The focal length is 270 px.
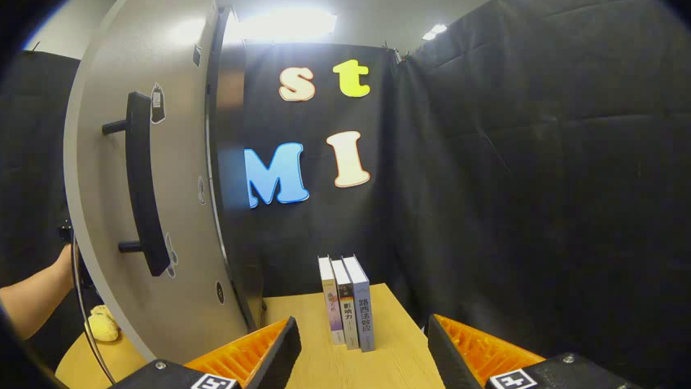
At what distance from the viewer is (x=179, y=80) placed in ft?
0.905

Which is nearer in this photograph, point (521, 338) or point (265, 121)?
point (521, 338)

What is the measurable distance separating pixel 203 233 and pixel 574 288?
34.74 inches

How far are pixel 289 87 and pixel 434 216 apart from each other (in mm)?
994

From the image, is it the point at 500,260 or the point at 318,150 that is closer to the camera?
the point at 500,260

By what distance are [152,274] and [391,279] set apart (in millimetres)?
1199

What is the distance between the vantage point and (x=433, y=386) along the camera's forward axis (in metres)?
0.412

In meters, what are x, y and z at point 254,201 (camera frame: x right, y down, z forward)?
(-0.412, 0.033, 1.130)

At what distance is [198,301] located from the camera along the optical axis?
0.292m

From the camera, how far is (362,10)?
2152mm

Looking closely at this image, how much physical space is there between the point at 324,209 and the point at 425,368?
0.859m

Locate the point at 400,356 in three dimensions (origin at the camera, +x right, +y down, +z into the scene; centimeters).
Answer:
(13.4, 47.2, 53.8)

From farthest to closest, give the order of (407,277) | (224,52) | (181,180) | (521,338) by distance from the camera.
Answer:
(407,277), (521,338), (224,52), (181,180)

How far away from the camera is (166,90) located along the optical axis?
0.239m

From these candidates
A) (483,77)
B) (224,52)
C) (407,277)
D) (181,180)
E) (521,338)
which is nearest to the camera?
(181,180)

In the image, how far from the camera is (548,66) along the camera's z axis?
0.471 m

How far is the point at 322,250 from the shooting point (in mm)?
1160

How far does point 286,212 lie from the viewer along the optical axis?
3.785 feet

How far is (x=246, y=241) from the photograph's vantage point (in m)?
0.635

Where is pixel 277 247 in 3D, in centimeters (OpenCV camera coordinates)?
(-31.0, 26.9, 112.8)

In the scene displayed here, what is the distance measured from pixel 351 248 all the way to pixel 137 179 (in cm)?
109.9

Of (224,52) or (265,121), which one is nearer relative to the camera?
(224,52)

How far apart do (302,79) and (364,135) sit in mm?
478
